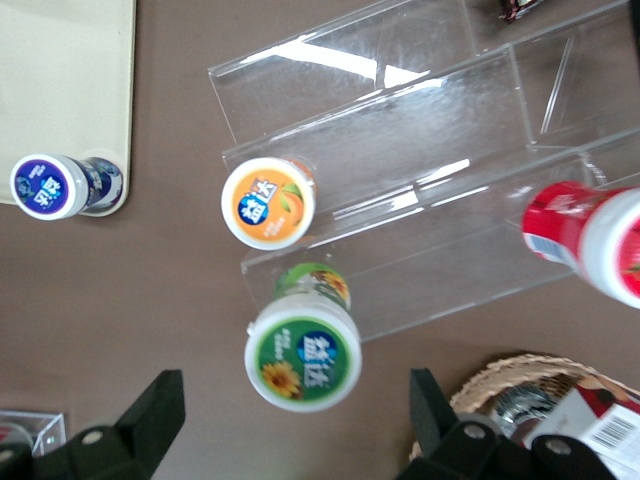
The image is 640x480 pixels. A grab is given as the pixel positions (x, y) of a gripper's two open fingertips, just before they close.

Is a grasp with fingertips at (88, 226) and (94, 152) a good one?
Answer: Yes

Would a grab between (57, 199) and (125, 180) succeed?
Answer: No

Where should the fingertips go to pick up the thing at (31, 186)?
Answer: [[51, 135], [82, 233]]

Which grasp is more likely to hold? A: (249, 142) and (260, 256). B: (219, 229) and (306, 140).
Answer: B

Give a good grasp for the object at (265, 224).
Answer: [[221, 192], [327, 183]]

